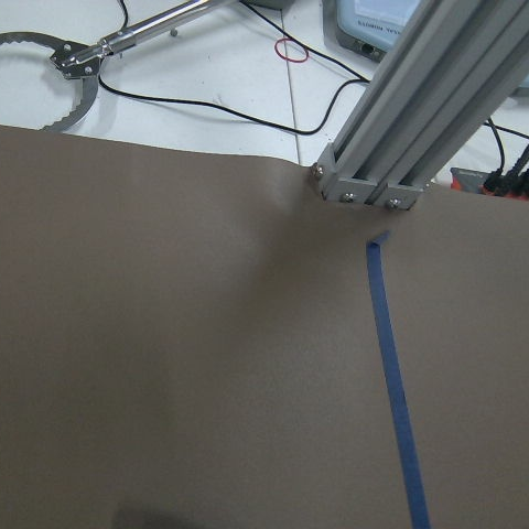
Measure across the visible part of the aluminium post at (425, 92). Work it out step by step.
Actual size ≈ 6.7 cm
Edges: (380, 63), (478, 127)
Apparent size = sqrt((478 - 380)^2 + (127 - 63)^2) = 117 px
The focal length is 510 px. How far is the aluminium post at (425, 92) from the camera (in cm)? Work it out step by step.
Distance = focal length * actual size / apparent size = 510 * 6.7 / 117 = 29.2 cm
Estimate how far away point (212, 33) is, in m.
0.589
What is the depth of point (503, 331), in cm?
32.4
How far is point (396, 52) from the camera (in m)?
0.272
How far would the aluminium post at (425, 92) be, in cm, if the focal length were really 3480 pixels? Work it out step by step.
Distance = focal length * actual size / apparent size = 3480 * 6.7 / 117 = 199.3 cm
